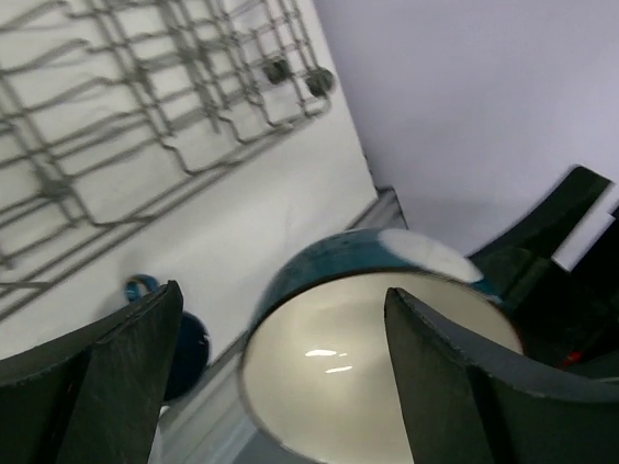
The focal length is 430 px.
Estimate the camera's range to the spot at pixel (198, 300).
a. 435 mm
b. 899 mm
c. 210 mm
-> a
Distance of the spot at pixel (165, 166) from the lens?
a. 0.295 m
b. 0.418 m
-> b
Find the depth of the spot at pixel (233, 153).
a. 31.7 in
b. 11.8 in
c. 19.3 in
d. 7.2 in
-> c
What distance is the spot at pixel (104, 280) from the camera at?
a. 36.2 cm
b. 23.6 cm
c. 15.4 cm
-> a
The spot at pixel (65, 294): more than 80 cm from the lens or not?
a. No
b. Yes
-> a
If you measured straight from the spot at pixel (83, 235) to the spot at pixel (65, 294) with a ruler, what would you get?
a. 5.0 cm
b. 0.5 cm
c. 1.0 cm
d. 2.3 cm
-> a
